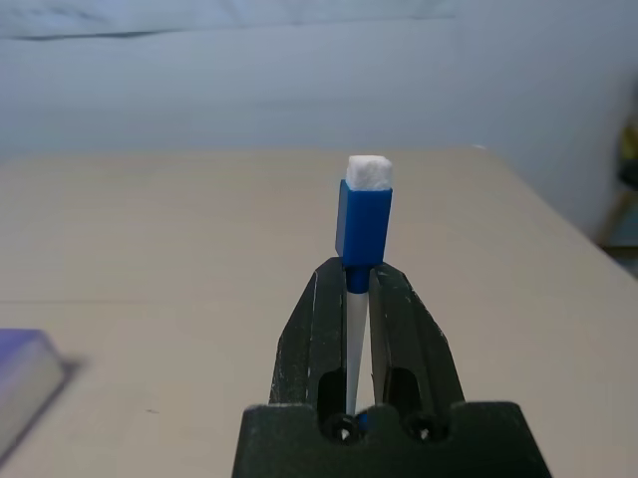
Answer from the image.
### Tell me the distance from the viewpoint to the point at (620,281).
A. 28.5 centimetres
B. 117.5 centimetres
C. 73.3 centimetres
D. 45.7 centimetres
D

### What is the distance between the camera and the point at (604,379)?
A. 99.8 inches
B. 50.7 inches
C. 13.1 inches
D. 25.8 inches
C

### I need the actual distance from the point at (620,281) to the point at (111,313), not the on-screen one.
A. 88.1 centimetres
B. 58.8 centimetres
B

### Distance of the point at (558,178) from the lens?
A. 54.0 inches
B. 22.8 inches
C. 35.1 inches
A

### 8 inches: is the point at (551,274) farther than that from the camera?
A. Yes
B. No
A

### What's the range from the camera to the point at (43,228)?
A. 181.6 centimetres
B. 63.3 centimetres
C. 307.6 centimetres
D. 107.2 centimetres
B

